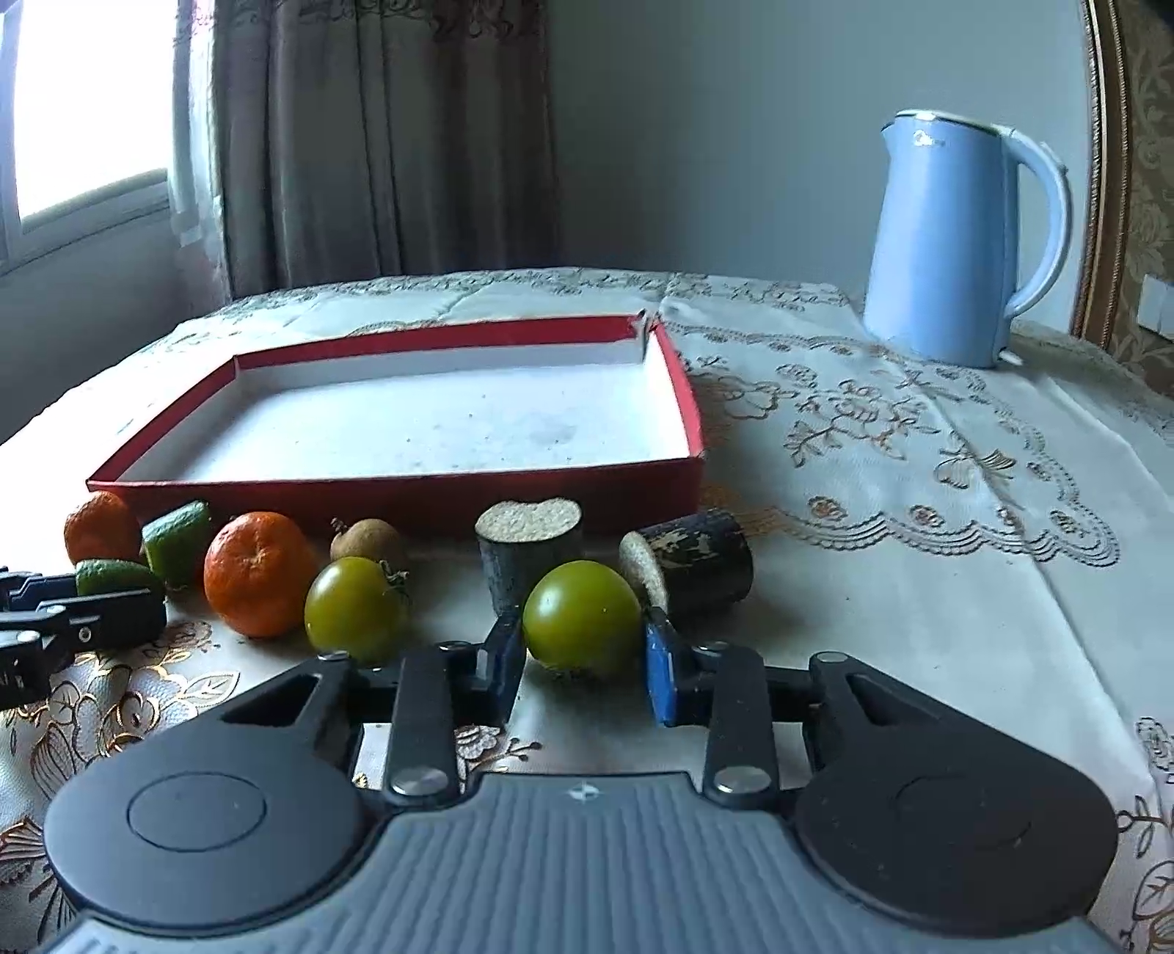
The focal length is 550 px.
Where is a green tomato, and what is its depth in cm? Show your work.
Pixel: (580, 617)
Endpoints: (576, 671), (591, 561)
Apparent size = √((591 - 576)² + (671 - 561)²) = 111 px
True size ≈ 3.0 cm
Distance from the camera = focal length · true size / apparent size = 550 · 3.0 / 111 = 14.9 cm
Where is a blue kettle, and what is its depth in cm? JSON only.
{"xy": [943, 296], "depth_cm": 38.0}
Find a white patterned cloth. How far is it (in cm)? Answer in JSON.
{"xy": [968, 531], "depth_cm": 21.1}
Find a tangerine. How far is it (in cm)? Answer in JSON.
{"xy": [258, 564], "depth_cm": 16.0}
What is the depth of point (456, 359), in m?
0.364
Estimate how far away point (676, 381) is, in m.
0.277
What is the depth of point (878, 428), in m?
0.294
